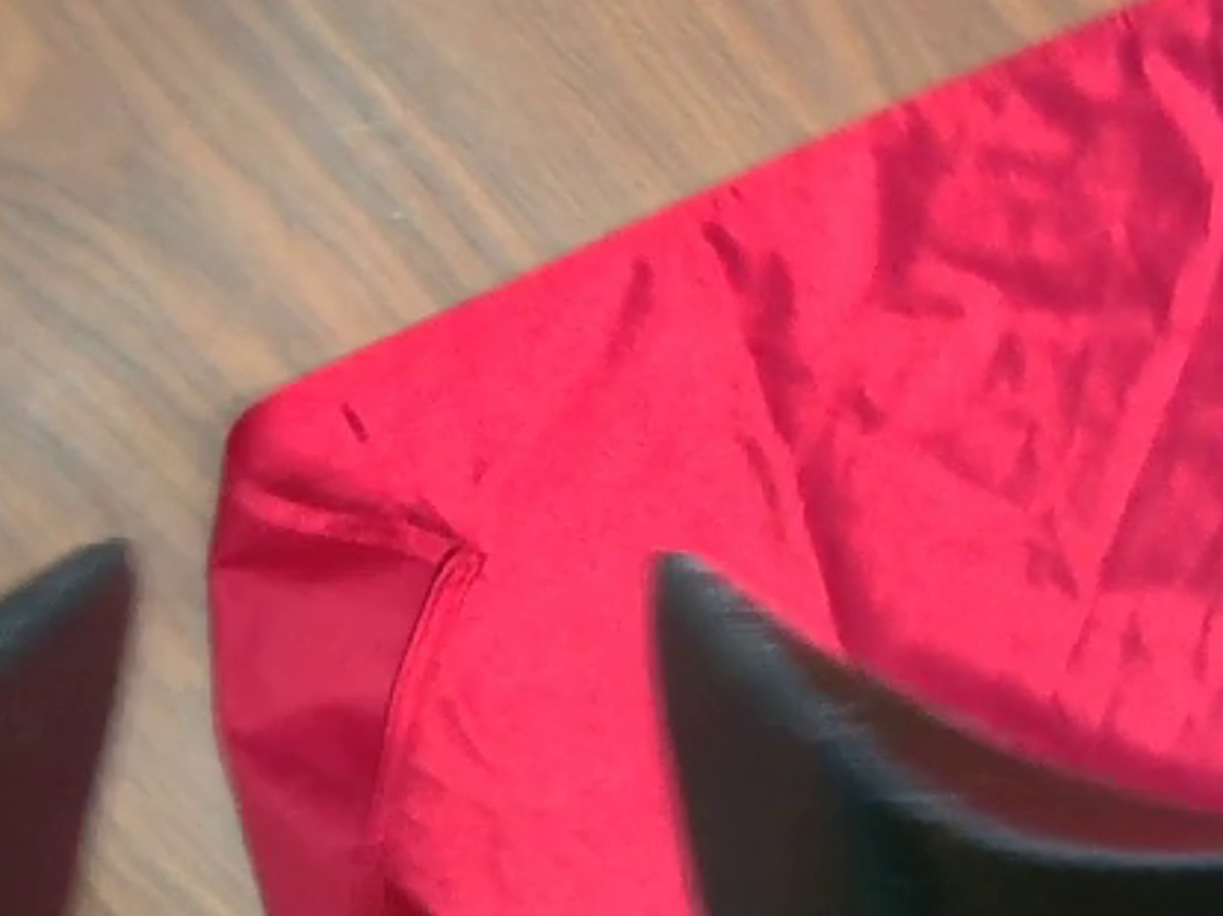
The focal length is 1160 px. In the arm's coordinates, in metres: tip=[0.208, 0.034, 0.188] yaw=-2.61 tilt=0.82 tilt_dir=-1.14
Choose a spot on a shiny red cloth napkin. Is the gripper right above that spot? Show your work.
Shiny red cloth napkin: at (999, 376)
Going straight down, the gripper lands at: (346, 466)
Offset right in the picture: about 0.197 m
Offset up in the picture: about 0.026 m
Picture right, in the arm's axes = (cos(yaw), sin(yaw)) = (cos(-2.61), sin(-2.61)) = (-0.862, -0.507)
Picture up, in the arm's axes = (-sin(yaw), cos(yaw)) = (0.507, -0.862)
Move = offset right * picture right + offset up * picture up = 0.197 * (-0.862, -0.507) + 0.026 * (0.507, -0.862) = (-0.157, -0.122) m
Goal = tip + move = (0.208, 0.034) + (-0.157, -0.122) = (0.051, -0.088) m
Length of the move = sqrt((-0.157)^2 + (-0.122)^2) = 0.199 m
Lined up (within 0.02 m)? 0.199 >= 0.02, so no
